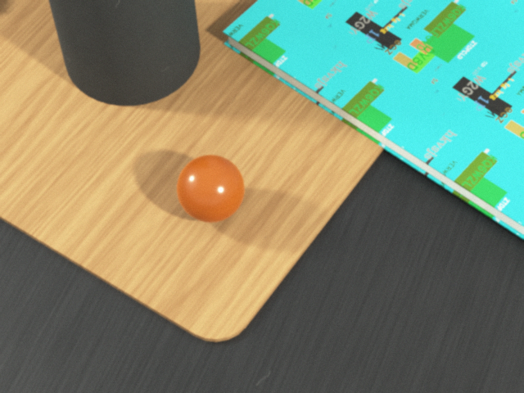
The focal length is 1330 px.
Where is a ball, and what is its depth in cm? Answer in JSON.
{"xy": [210, 188], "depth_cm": 58.9}
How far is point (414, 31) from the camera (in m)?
0.659
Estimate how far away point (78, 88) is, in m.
0.660
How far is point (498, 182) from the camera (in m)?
0.607
